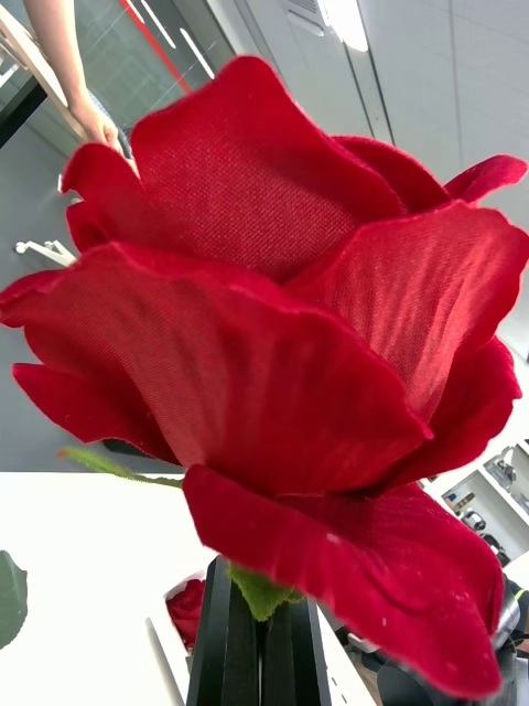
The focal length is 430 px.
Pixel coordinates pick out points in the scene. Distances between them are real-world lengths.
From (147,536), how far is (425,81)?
3450 millimetres

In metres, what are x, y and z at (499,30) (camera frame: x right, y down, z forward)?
(1.271, -1.730, 2.289)

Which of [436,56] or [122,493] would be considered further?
[436,56]

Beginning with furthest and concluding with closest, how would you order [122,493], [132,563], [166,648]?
1. [122,493]
2. [132,563]
3. [166,648]

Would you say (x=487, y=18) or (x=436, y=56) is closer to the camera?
(x=487, y=18)

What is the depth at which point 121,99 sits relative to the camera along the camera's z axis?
4.73 metres

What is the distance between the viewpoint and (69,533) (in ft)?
1.85

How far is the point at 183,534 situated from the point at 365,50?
370.3 centimetres

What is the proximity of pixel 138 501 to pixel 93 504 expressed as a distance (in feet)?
0.34

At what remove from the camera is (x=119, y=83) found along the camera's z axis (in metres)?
4.58

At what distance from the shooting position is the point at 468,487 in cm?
532.1

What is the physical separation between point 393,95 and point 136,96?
9.752 feet

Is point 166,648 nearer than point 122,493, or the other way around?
point 166,648

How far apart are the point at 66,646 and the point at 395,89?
3.90 m

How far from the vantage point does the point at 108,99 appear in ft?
15.23

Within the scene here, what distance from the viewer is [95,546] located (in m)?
0.58

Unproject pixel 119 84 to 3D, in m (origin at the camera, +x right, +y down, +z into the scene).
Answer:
(-1.530, -2.891, 4.594)

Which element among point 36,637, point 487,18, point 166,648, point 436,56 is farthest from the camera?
point 436,56

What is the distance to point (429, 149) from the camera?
3.48 metres

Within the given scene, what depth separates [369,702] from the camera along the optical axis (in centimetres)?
65.2

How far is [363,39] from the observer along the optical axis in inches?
123.62

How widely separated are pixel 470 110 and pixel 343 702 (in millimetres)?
3331

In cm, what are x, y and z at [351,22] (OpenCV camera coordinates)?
(65.1, -242.7, 313.3)
